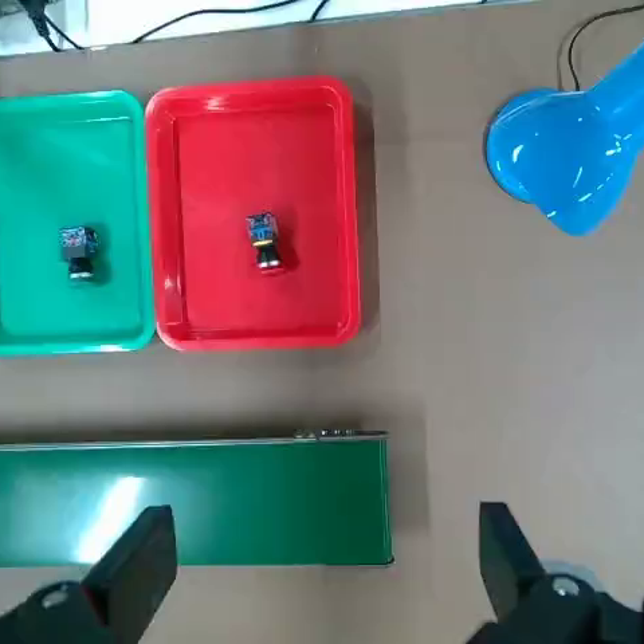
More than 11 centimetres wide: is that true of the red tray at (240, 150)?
yep
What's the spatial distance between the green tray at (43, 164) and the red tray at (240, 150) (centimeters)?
27.2 centimetres
